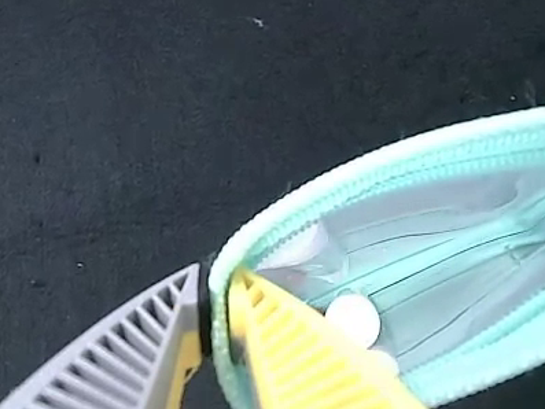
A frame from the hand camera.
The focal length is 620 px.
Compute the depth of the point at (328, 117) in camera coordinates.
The point at (328, 117) sits about 30.9 centimetres away.
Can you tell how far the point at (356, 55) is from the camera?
I'd say 31.3 centimetres.
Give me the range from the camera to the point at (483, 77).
Approximately 30.6 centimetres.
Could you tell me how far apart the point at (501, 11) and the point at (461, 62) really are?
Looks like 3.2 centimetres.
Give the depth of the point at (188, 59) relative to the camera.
It's 32.0 centimetres away.
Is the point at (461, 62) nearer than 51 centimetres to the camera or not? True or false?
true
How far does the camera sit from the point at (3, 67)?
Depth: 32.8 centimetres.
